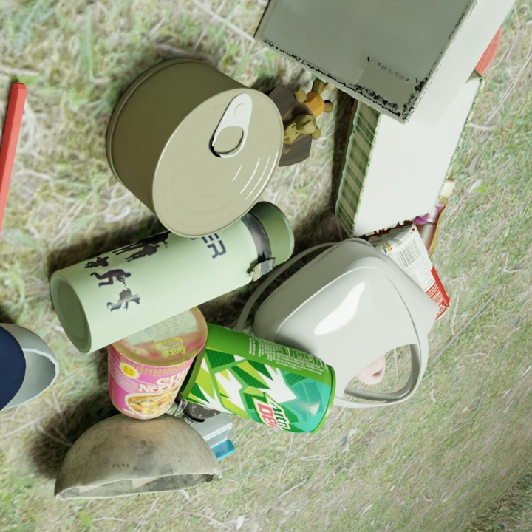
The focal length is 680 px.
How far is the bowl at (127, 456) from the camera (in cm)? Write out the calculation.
Edges: (55, 481), (219, 463)
True size across the line of sight ≈ 17.6 cm
Apparent size = √((219 − 55)² + (481 − 463)²) = 165 px
Depth = focal length × true size / apparent size = 680 × 17.6 / 165 = 72.5 cm
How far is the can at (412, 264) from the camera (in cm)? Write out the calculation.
Edges: (364, 236), (439, 317)
True size across the line of sight ≈ 13.6 cm
Apparent size = √((439 − 364)² + (317 − 236)²) = 110 px
Depth = focal length × true size / apparent size = 680 × 13.6 / 110 = 84.1 cm
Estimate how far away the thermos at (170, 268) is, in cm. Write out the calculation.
Edges: (58, 317), (292, 228)
True size across the line of sight ≈ 23.0 cm
Apparent size = √((292 − 58)² + (317 − 228)²) = 250 px
Depth = focal length × true size / apparent size = 680 × 23.0 / 250 = 62.6 cm
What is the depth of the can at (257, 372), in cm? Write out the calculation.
Edges: (194, 361), (332, 403)
True size across the line of sight ≈ 14.8 cm
Apparent size = √((332 − 194)² + (403 − 361)²) = 144 px
Depth = focal length × true size / apparent size = 680 × 14.8 / 144 = 69.9 cm
